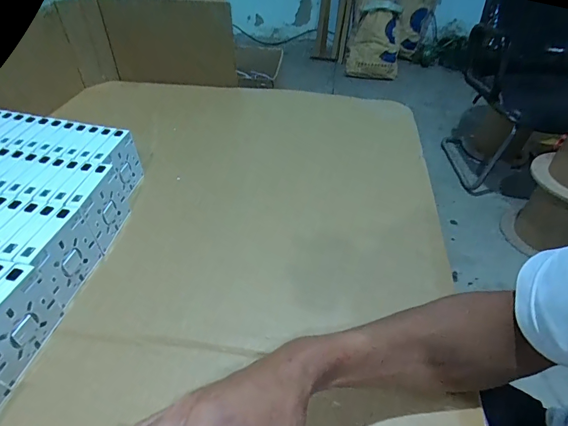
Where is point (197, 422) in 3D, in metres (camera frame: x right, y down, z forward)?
(-0.055, 0.133, 0.228)

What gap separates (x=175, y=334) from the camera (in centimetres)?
39.7

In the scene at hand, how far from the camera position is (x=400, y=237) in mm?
502

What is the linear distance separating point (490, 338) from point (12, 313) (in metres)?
0.444

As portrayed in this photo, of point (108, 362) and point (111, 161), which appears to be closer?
point (108, 362)

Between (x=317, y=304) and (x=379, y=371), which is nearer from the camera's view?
(x=379, y=371)

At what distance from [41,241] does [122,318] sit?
0.392 ft

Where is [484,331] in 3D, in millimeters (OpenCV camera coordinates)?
(181, 107, 325)

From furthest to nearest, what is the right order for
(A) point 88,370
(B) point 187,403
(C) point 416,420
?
(A) point 88,370 > (C) point 416,420 > (B) point 187,403

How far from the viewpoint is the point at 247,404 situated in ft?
0.789

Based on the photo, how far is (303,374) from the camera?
27.3cm

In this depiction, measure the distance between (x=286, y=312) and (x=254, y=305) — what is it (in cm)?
3.8

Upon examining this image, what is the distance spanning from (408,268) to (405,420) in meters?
0.194

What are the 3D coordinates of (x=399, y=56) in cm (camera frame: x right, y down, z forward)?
(73.0, -98.5, 227.1)

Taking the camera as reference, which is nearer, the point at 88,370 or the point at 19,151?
the point at 88,370

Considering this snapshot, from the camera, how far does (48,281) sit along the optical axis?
1.268ft

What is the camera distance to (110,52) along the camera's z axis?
828mm

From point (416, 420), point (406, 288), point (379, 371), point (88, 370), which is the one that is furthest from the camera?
point (406, 288)

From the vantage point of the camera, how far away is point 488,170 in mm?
1886

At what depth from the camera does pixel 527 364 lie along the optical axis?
345mm

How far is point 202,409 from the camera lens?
23.2 cm

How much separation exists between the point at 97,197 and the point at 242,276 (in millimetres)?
209

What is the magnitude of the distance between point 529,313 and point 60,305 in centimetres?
47.3
